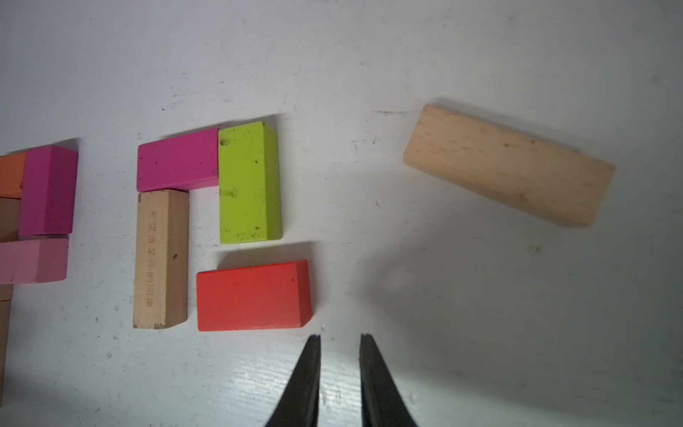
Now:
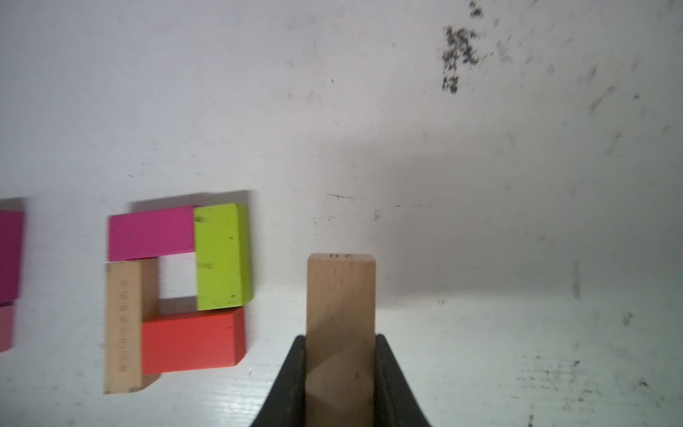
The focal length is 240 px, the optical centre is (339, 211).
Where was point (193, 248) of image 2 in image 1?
[217, 174]
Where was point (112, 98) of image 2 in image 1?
[148, 32]
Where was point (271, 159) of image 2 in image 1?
[305, 75]
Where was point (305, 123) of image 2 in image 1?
[345, 28]
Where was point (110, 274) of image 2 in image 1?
[140, 205]
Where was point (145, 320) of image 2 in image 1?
[172, 255]
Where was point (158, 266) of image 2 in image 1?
[189, 202]
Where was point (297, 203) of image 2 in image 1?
[334, 125]
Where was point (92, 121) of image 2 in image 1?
[131, 58]
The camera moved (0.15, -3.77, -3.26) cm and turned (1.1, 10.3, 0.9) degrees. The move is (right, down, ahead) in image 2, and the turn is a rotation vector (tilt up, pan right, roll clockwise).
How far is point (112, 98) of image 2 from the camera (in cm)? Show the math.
In image 1: (148, 32)
Lens distortion: small, but non-square pixels can throw off triangulation
Estimated depth ~ 18.7 cm
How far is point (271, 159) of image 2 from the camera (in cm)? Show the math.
In image 1: (305, 75)
Lens distortion: small, but non-square pixels can throw off triangulation
Estimated depth ~ 17.2 cm
